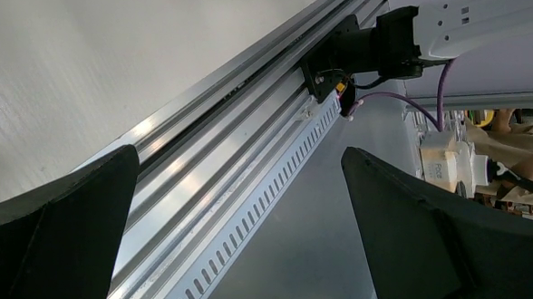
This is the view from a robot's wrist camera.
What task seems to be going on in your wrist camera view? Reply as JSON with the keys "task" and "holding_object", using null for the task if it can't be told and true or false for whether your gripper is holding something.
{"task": null, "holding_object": false}
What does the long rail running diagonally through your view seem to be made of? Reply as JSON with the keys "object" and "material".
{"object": "long diagonal rail", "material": "metal, likely aluminum"}
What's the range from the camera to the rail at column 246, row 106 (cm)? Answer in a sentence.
It's 37.8 cm away.
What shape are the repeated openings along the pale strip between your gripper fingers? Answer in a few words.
Narrow, elongated slots
